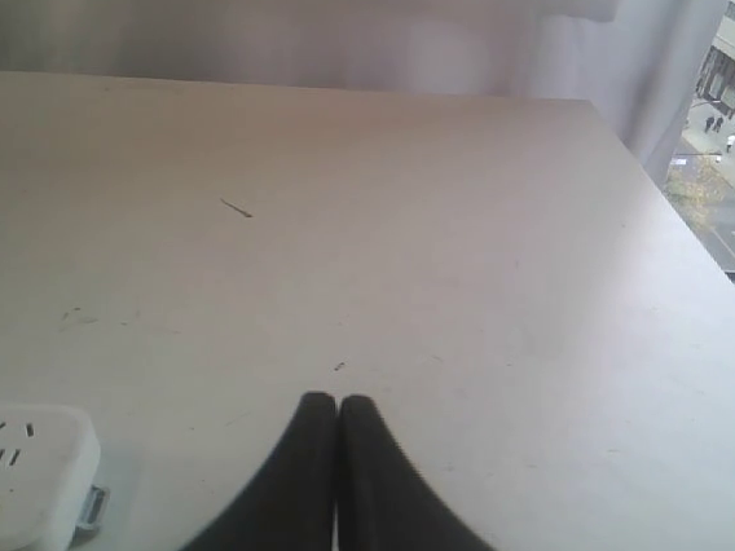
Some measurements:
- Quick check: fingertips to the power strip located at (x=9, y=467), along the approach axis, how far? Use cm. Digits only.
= 10.2
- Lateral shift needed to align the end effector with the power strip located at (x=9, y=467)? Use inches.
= left by 4.8
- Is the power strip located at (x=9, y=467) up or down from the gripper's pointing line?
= down
